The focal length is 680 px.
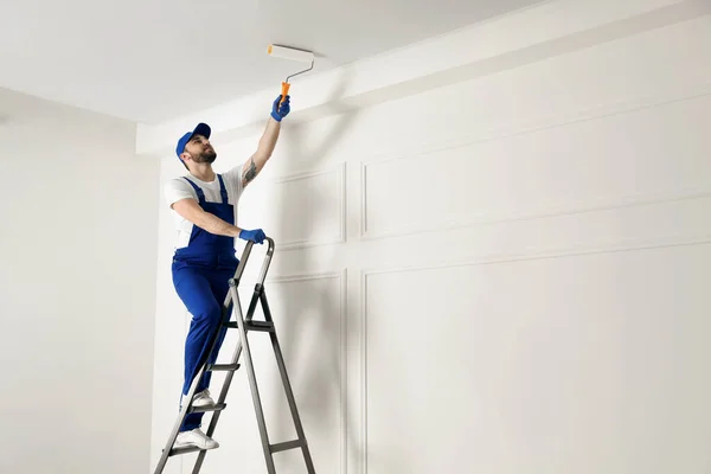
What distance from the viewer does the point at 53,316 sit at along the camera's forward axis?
4023 mm

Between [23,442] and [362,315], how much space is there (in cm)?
206

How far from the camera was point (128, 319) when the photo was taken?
4398mm

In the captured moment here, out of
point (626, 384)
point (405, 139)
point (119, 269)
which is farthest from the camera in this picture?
point (119, 269)

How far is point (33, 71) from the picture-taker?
12.3 feet

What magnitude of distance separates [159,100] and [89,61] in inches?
22.2

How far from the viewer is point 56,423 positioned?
13.0ft

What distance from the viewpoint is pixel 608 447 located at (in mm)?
2660

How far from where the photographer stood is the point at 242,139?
4285mm

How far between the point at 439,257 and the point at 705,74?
1358 millimetres

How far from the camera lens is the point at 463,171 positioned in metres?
3.25

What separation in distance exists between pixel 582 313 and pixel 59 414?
119 inches

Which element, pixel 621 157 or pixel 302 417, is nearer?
pixel 621 157

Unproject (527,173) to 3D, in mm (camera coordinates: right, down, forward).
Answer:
(773, -284, 3047)

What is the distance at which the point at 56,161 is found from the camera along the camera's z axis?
163 inches

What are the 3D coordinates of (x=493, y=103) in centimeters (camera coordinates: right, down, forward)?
(65, -63, 322)

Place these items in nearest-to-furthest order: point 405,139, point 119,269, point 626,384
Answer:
point 626,384 → point 405,139 → point 119,269

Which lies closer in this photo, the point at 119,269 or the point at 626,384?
the point at 626,384

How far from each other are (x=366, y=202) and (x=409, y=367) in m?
0.90

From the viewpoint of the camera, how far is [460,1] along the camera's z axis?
9.69ft

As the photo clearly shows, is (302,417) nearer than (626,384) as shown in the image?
No

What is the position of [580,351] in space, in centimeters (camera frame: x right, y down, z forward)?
(92, 47, 279)

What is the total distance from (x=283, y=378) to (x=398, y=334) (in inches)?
23.5
